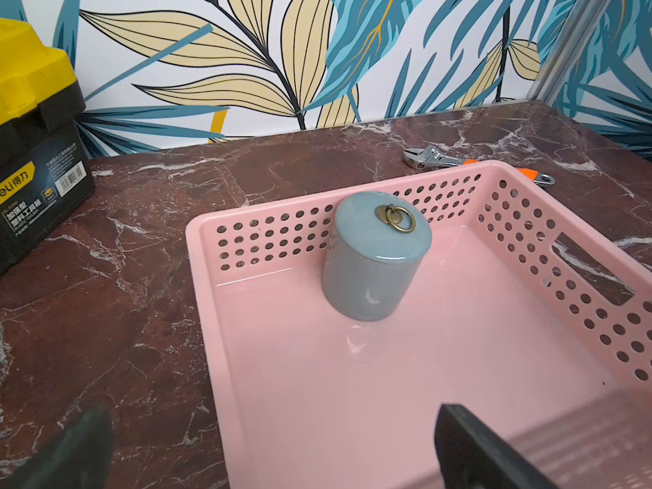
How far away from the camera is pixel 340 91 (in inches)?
22.86

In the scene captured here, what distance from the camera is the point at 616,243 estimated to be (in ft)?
1.55

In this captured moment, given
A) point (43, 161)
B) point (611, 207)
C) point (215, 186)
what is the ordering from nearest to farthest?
1. point (43, 161)
2. point (215, 186)
3. point (611, 207)

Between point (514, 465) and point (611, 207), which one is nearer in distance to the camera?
point (514, 465)

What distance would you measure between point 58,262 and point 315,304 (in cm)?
26.9

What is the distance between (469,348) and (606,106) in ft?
2.07

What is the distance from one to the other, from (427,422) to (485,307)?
134 millimetres

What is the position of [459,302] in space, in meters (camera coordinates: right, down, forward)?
(0.128, 0.052, 0.367)

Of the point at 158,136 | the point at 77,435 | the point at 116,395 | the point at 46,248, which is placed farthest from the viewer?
the point at 158,136

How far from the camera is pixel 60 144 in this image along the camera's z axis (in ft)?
1.03

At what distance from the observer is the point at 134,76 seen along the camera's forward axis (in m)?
0.42

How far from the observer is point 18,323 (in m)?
0.27

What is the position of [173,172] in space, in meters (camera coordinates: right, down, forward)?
(-0.210, -0.093, 0.438)

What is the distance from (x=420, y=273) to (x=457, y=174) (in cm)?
10.4

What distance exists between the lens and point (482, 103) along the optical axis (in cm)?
75.1

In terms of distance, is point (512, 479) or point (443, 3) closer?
point (512, 479)

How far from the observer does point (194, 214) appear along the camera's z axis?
1.286 ft

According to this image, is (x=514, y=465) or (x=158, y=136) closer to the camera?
(x=514, y=465)

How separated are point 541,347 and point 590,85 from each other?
24.04 inches

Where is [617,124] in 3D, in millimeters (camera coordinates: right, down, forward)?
(521, -209, 702)

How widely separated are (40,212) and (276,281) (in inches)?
10.09

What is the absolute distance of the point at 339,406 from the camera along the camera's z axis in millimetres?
277

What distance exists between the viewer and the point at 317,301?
337 millimetres
